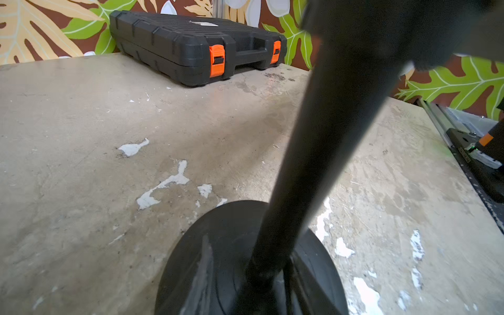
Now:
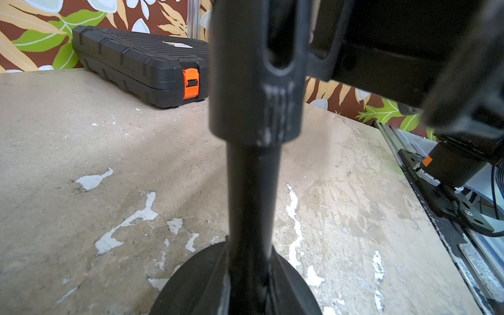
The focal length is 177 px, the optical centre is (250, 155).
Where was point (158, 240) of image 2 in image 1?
[190, 201]
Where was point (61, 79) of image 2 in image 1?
[102, 62]
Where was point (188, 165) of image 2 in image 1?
[216, 138]
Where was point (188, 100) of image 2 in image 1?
[214, 78]
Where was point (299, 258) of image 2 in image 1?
[328, 229]
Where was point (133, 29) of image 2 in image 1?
[162, 11]
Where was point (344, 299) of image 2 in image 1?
[376, 273]
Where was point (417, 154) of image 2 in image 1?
[471, 134]
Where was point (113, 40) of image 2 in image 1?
[144, 21]
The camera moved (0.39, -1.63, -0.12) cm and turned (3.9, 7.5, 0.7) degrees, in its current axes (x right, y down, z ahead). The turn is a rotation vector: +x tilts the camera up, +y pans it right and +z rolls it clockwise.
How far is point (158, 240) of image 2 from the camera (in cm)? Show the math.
Same point in image 1: (190, 201)
Lens distortion: small, but non-square pixels can throw off triangulation
Depth by eye ≈ 14.7 cm
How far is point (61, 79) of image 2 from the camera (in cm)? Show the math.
Same point in image 1: (102, 62)
Lens distortion: small, but non-square pixels can throw off triangulation
Depth by eye ≈ 33.1 cm
